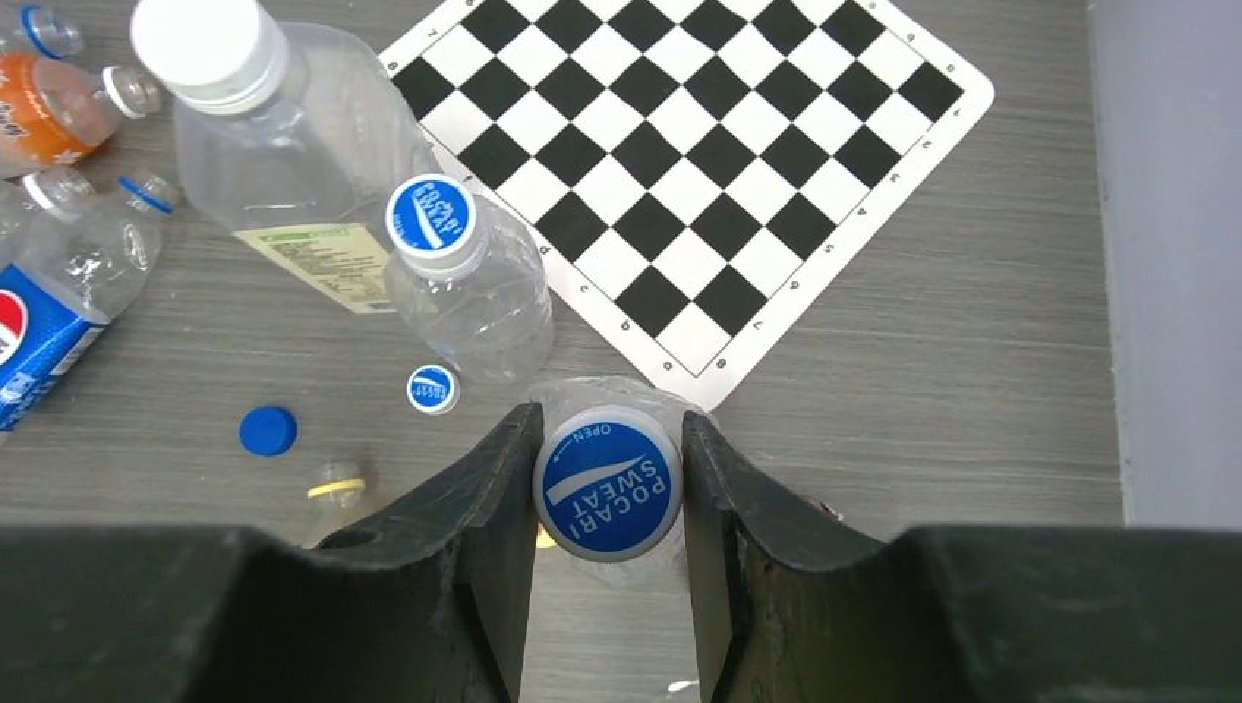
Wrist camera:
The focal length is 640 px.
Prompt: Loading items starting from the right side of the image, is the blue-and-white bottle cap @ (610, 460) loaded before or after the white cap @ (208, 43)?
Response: Before

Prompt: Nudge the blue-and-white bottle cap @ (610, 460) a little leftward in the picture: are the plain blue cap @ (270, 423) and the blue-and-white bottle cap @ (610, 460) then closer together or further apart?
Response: Closer together

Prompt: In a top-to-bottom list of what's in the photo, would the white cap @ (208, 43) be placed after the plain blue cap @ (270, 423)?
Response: No

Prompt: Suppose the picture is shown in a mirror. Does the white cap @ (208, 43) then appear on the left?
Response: No

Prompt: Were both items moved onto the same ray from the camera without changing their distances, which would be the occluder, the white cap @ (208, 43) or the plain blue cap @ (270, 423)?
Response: The white cap

